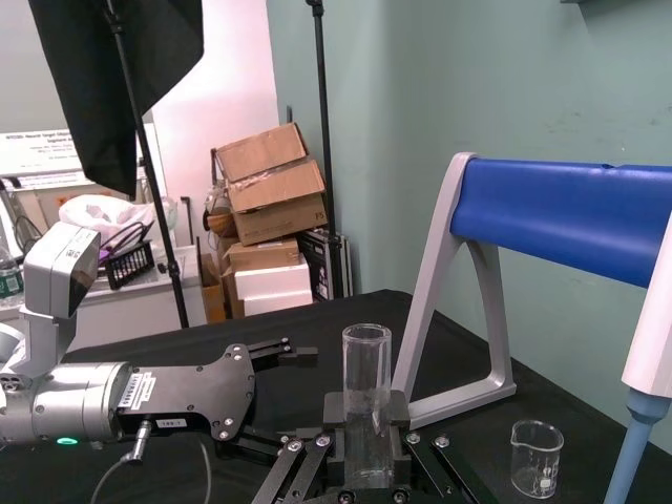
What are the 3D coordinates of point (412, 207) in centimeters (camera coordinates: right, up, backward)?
(22.0, 15.7, -126.4)

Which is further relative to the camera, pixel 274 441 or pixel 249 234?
pixel 249 234

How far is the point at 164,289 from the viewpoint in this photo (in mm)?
1155

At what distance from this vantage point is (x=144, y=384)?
1.032 ft

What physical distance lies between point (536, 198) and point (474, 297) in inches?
31.62

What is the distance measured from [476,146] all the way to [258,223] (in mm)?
1094

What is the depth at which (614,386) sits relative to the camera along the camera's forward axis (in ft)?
2.36

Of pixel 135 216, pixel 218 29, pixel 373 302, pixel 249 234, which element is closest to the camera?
pixel 373 302

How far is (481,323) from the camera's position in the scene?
1.05 metres

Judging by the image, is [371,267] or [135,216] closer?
[135,216]

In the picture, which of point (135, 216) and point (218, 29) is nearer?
point (135, 216)

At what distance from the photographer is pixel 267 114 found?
2.56 meters

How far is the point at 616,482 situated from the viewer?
8.54 inches

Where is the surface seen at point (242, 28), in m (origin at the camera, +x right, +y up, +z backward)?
(-0.573, 1.343, -2.396)

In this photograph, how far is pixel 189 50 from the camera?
108.0cm

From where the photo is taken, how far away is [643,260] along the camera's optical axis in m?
0.23

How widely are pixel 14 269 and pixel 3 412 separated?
1.08 meters

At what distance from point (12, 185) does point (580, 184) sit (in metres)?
1.90

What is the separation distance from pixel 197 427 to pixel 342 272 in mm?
1484

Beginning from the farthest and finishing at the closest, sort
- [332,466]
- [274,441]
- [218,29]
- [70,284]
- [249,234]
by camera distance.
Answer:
[218,29] > [249,234] > [274,441] > [70,284] > [332,466]

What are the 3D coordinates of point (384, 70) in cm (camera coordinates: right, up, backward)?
(13.8, 58.1, -127.3)

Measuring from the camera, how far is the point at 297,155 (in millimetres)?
1773

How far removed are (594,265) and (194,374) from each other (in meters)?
0.30
